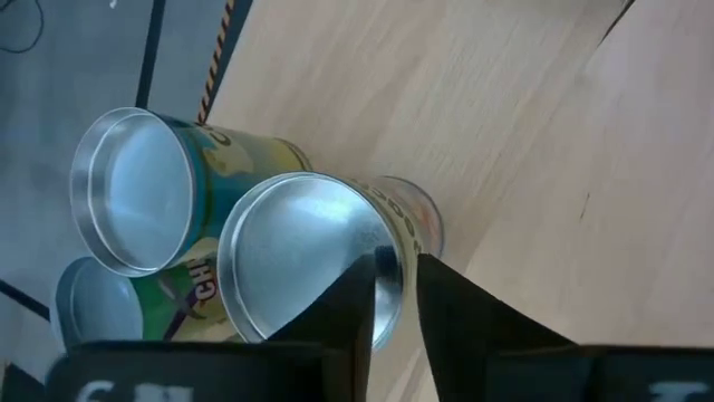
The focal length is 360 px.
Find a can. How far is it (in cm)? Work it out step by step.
Location: (164, 171)
Edges: (169, 266), (200, 126)
Apparent size = sqrt((200 - 169)^2 + (266 - 126)^2) = 143 px
True size ≈ 5.5 cm
Distance = focal length * true size / apparent size = 360 * 5.5 / 143 = 13.8 cm
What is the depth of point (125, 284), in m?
0.168
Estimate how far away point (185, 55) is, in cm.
140.5
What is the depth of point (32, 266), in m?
1.768
